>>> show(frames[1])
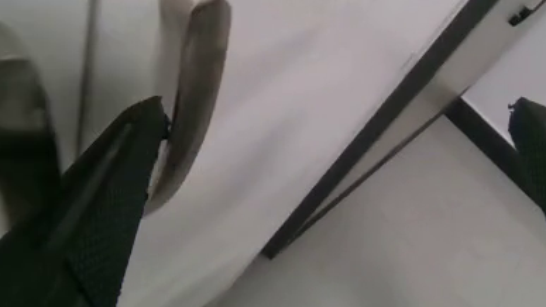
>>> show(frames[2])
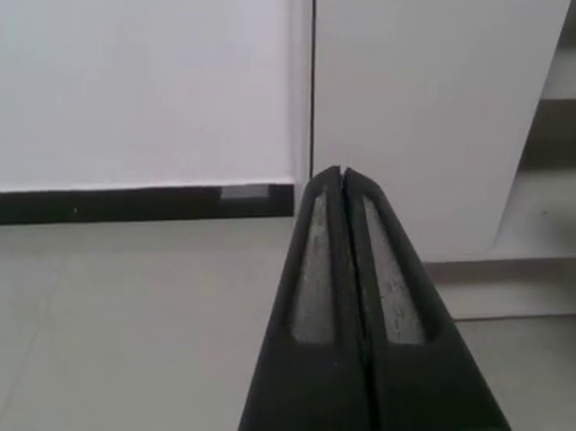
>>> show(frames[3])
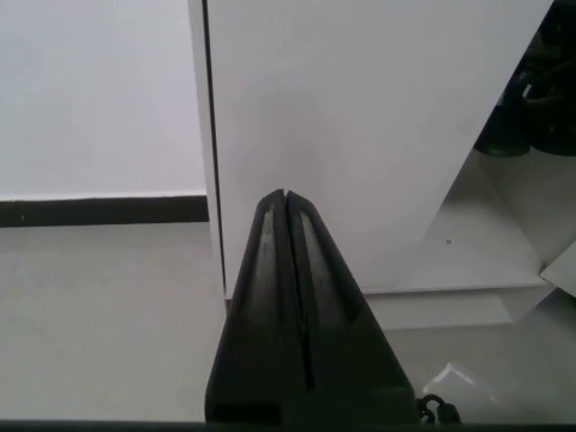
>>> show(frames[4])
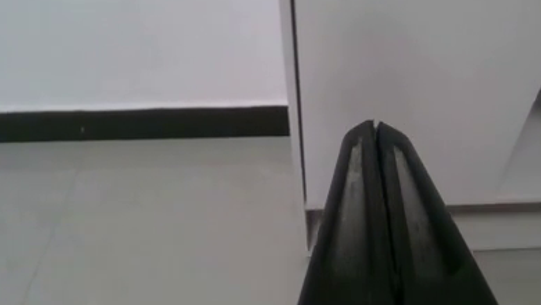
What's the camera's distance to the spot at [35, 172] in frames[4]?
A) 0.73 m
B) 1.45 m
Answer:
A)
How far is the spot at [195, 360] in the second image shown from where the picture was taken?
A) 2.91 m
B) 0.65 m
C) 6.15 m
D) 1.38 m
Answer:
B)
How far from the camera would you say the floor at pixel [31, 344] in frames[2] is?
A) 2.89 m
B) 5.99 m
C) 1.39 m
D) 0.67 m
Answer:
D)
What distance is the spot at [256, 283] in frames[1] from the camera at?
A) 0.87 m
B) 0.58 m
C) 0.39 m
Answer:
A)
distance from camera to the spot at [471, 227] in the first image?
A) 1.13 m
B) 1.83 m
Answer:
A)
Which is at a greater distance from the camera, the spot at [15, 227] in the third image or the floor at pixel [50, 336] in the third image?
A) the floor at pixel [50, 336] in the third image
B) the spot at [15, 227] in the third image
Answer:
B)
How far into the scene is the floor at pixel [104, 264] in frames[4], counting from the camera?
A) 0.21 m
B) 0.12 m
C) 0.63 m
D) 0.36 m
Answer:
C)
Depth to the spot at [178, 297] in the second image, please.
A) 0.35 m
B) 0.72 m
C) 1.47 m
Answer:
B)
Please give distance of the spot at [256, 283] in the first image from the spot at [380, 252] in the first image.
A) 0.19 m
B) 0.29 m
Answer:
B)
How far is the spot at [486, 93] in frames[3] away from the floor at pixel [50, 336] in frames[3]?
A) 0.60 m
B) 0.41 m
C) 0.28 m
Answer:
A)
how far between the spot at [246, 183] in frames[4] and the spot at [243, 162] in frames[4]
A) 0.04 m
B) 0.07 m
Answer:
A)
